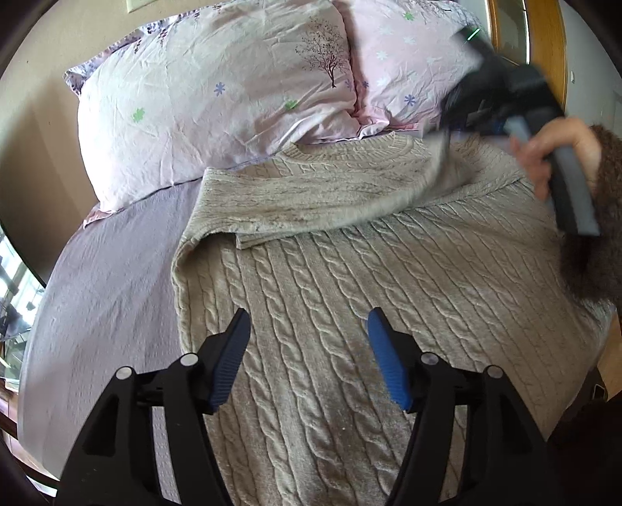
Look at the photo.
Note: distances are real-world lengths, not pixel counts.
**Calculate the distance from the spot at pixel column 312, row 235 to the spot at pixel column 337, row 231. A rough figure will do. Reply in plain English.**
The segment joining the spot at pixel column 312, row 235 and the spot at pixel column 337, row 231 has a length of 1 in.

**At which pixel can you see a lilac sheet, and how far away, in inches? Not visible? Then just say skip.**
column 109, row 280, 8 in

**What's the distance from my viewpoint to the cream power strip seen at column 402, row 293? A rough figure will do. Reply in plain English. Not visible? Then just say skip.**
skip

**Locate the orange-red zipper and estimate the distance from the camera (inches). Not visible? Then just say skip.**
skip

